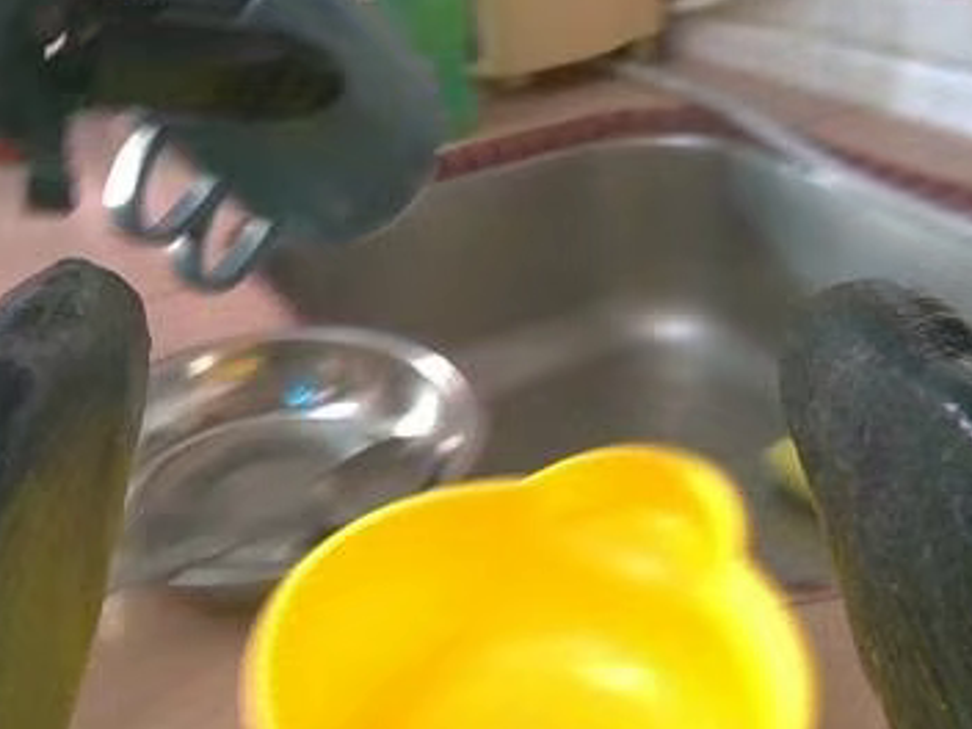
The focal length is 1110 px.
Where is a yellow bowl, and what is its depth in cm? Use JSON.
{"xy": [528, 697], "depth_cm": 25.9}
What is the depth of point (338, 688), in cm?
24.2
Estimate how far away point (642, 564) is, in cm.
26.7
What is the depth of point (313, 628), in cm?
24.4
